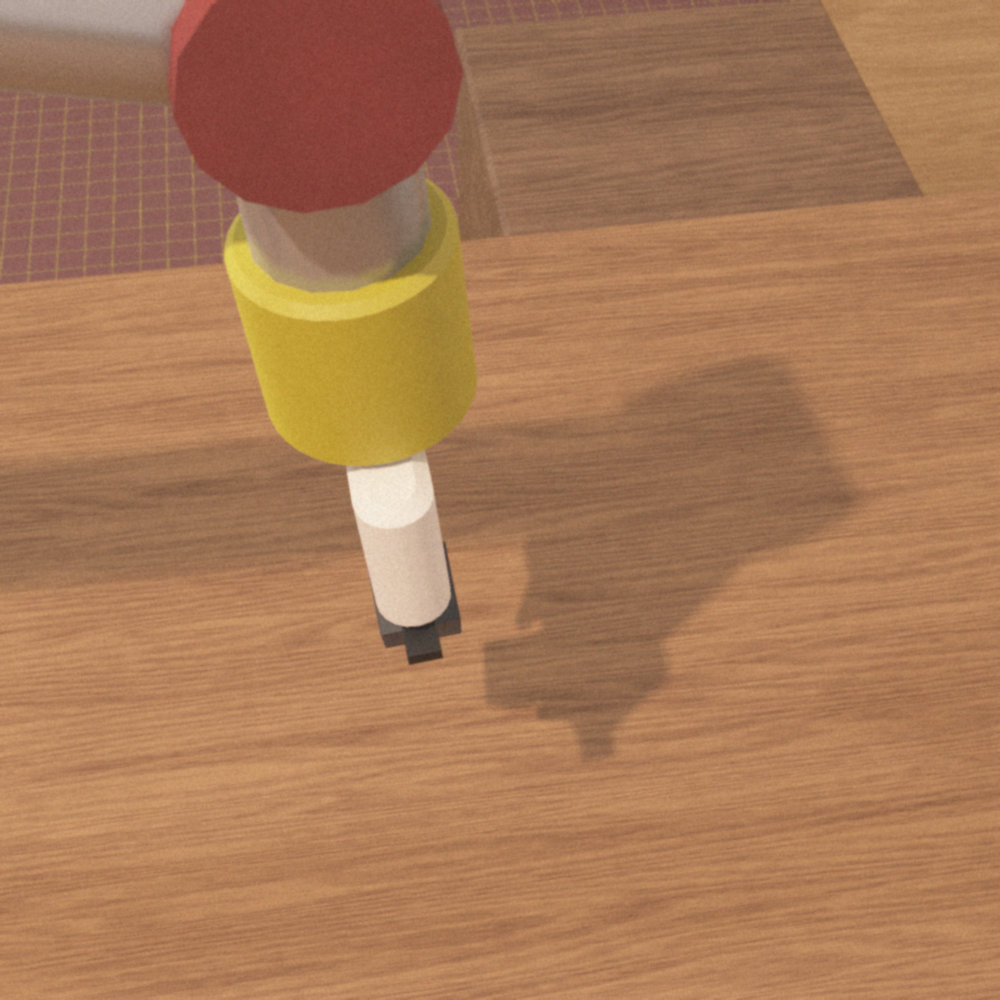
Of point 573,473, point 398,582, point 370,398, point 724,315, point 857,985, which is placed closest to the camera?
point 370,398

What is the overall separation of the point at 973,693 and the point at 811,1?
0.672 m

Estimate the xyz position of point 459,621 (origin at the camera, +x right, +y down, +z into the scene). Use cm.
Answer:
(-1.5, 4.4, 54.8)

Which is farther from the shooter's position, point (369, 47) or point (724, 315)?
point (724, 315)

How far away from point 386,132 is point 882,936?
40.2 centimetres

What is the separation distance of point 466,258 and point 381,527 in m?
0.450

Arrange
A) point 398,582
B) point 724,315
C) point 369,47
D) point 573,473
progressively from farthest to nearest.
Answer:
point 724,315, point 573,473, point 398,582, point 369,47

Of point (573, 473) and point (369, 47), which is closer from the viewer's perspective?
point (369, 47)

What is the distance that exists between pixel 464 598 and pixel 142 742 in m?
0.160

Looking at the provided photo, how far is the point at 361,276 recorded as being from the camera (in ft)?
1.324

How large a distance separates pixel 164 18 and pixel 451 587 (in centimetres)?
26.0

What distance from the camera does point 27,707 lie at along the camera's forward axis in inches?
26.45

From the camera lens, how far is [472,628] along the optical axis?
27.59 inches

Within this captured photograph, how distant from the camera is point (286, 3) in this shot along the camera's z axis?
326 millimetres

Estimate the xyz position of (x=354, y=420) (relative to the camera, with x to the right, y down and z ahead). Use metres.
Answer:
(-0.042, -0.023, 0.435)

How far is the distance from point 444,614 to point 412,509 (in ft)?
0.348

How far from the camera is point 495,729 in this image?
66.5 cm

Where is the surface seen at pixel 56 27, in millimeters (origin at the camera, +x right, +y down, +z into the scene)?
(-97, -103, 329)

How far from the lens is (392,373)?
42.4 centimetres

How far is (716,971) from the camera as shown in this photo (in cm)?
59.4

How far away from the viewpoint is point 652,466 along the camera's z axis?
76.7 centimetres

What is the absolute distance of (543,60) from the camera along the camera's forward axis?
110.6 cm
